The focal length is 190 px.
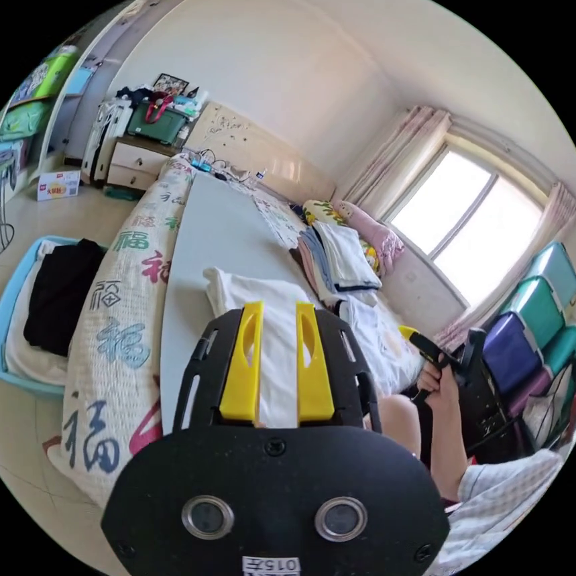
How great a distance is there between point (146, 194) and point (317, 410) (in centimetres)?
83.4

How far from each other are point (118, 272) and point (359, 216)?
1.692 metres

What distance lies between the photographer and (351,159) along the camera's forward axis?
2085 mm

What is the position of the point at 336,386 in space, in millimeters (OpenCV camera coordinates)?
(20, 39, 67)

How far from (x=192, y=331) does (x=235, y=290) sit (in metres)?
0.114

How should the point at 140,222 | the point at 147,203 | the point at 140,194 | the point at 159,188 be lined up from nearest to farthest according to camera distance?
the point at 140,222 < the point at 147,203 < the point at 159,188 < the point at 140,194

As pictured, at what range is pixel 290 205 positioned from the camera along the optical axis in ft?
6.176

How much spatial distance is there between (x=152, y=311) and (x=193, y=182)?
85.4 centimetres

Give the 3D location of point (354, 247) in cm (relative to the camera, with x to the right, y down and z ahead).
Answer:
(29.8, -18.2, 80.8)

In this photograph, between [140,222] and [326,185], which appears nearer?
[140,222]

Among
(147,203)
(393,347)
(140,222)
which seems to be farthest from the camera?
(393,347)

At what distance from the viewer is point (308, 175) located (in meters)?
2.064

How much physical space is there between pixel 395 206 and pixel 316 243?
173.5 centimetres

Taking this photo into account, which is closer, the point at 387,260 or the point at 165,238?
the point at 165,238

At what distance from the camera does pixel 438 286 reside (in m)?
1.312

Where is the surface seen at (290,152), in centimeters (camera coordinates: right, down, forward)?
(3.5, -149.2, 177.4)

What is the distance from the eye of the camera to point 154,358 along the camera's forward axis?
0.658 feet

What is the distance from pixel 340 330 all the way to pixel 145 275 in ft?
1.172

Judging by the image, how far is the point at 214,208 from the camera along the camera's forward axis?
2.293ft

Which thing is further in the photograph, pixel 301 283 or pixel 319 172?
pixel 319 172

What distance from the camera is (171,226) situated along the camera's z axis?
461 mm

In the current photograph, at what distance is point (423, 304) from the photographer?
4.553ft

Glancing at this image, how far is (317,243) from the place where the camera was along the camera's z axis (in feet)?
2.479
